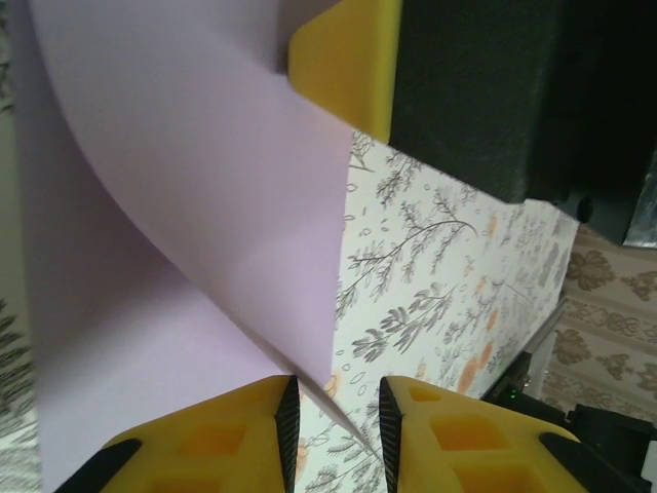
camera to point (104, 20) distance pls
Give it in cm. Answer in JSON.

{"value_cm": 8.0}

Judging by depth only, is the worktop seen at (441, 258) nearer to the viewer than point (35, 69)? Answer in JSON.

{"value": false}

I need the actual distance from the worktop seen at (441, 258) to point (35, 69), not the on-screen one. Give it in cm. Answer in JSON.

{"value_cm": 20.6}

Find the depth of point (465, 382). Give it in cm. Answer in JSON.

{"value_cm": 34.2}

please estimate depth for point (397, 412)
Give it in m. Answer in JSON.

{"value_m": 0.073}

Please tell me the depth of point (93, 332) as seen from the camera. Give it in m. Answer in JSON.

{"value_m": 0.095}

